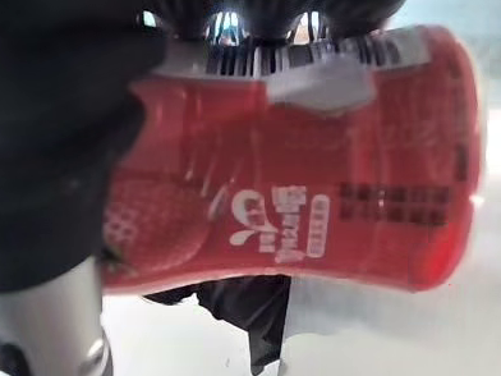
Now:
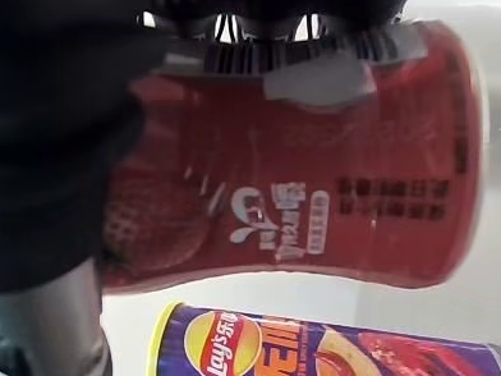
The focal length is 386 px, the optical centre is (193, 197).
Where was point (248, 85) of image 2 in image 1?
moved
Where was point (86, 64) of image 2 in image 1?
on the gripper
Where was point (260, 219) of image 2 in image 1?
moved
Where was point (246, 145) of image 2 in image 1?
moved
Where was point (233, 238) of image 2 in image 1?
moved
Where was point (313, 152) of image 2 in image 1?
moved
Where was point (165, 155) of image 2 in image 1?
moved
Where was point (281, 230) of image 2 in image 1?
moved
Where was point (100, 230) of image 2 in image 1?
on the gripper
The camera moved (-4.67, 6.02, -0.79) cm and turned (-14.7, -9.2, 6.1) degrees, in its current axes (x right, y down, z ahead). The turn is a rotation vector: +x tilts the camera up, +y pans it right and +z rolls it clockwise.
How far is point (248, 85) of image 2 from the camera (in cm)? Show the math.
Same point in image 1: it moved, so can't triangulate
Estimated depth ≈ 8.4 cm
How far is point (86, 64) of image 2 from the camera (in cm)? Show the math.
Same point in image 1: it moves with the camera, so can't triangulate
Estimated depth ≈ 5.2 cm
